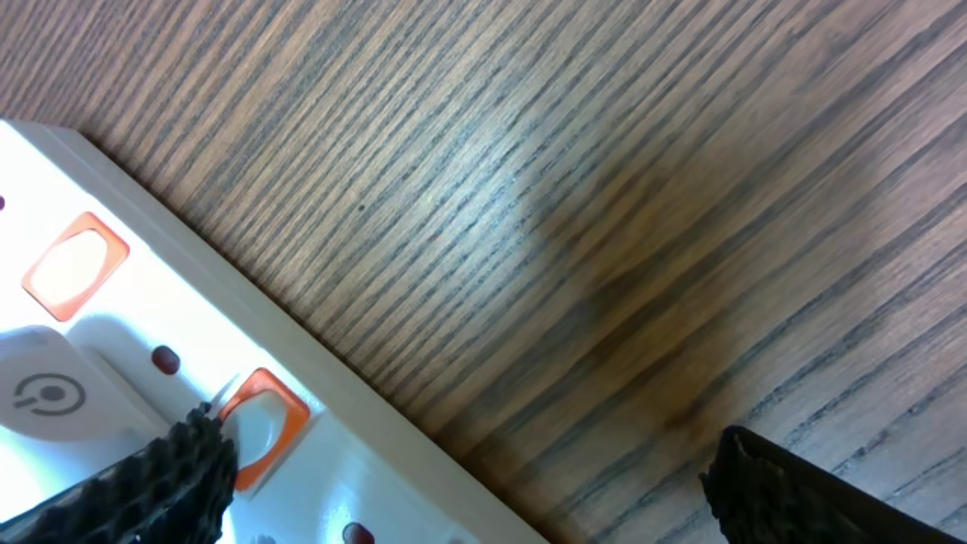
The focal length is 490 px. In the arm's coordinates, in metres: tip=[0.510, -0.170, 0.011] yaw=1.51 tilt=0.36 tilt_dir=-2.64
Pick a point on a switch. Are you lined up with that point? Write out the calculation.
Switch: at (259, 423)
Going straight down, the gripper lands at: (494, 410)
Error right in the image ≈ -0.045 m
Error up in the image ≈ 0.001 m
Image right, in the arm's axes = (cos(yaw), sin(yaw)) = (cos(1.51), sin(1.51)) = (0.061, 0.998)
Image up, in the arm's axes = (-sin(yaw), cos(yaw)) = (-0.998, 0.061)
Move = error right * image right + error up * image up = -0.045 * (0.061, 0.998) + 0.001 * (-0.998, 0.061) = (-0.004, -0.045) m
New position = tip + move = (0.510, -0.170) + (-0.004, -0.045) = (0.506, -0.215) m
Distance to move = sqrt((-0.004)^2 + (-0.045)^2) = 0.045 m
Lined up (within 0.02 m)? 0.045 >= 0.02, so no
